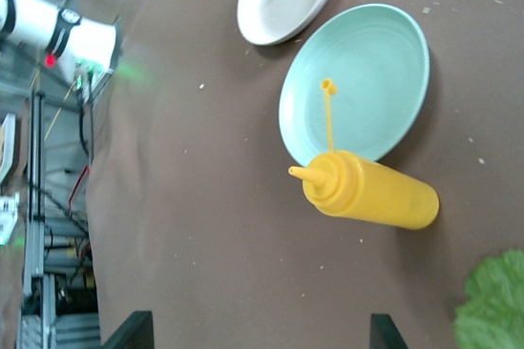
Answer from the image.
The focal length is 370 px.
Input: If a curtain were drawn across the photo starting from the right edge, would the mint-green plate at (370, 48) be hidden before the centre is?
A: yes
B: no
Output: A
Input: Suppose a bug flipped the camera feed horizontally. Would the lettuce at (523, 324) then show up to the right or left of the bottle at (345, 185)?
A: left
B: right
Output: A
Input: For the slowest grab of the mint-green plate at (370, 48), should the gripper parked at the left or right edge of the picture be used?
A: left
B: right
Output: A
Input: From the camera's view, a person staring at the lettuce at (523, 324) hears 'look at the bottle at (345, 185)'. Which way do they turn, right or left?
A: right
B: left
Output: B
